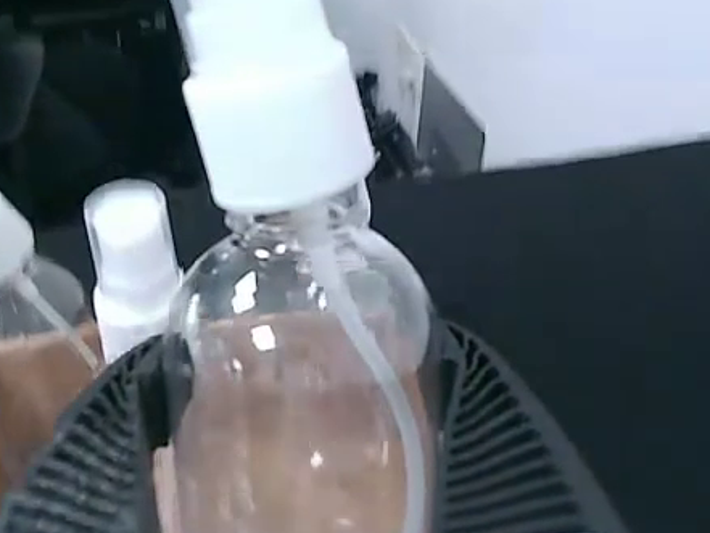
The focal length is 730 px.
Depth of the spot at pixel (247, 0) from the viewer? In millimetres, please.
It's about 95 mm away.

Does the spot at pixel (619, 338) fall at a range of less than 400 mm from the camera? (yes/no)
Yes

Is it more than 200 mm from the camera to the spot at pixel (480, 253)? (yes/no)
Yes

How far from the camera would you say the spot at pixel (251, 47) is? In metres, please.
0.097 m from the camera.

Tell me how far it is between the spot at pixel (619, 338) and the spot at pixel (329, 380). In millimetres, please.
It comes to 258 mm.

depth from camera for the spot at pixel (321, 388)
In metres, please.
Looks like 0.113 m.

